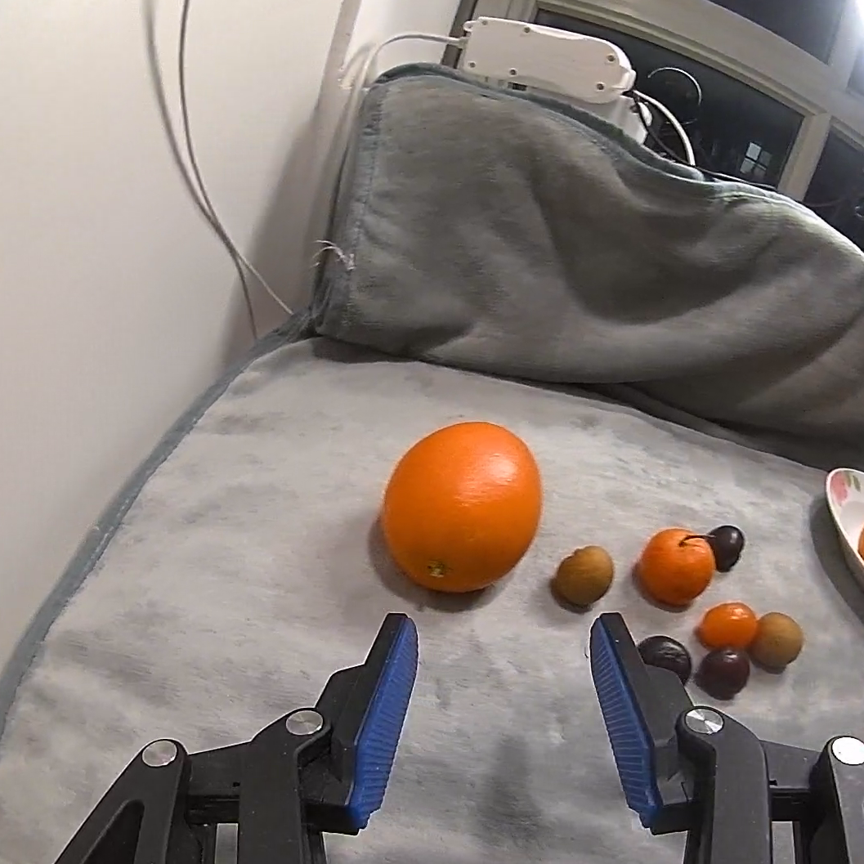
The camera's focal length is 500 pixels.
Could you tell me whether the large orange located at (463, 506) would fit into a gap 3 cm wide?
Nope
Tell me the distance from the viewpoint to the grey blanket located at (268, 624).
16.7 cm
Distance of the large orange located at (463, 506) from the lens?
17.8 cm
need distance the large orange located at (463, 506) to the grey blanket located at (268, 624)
8.5 cm
